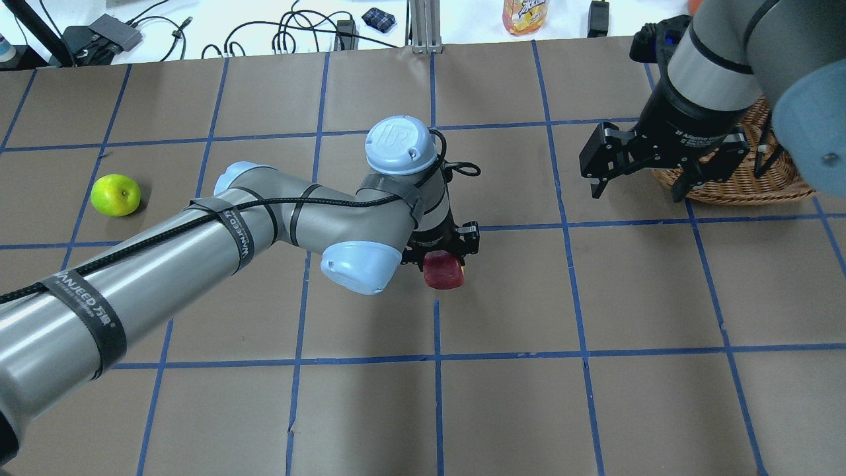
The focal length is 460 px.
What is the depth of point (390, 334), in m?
0.804
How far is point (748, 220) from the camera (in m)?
0.858
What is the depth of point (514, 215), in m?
0.887
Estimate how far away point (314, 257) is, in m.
0.873
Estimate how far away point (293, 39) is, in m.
1.183
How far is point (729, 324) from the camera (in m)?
0.780
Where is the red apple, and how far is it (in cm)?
(442, 270), 75.3 cm
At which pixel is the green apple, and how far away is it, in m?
(115, 196), 0.875 m
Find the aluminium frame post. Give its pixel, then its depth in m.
(424, 15), 0.972 m
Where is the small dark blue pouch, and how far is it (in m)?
(383, 21), 1.202 m
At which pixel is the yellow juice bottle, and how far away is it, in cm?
(520, 17), 114.7 cm
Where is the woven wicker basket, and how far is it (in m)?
(770, 179), 0.871 m
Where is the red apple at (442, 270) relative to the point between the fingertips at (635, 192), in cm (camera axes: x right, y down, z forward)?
-21.7, 10.6, 21.4
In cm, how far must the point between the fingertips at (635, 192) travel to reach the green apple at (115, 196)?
89.9
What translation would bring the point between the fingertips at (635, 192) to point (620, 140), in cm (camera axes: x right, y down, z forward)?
-5.3, -4.3, -8.3
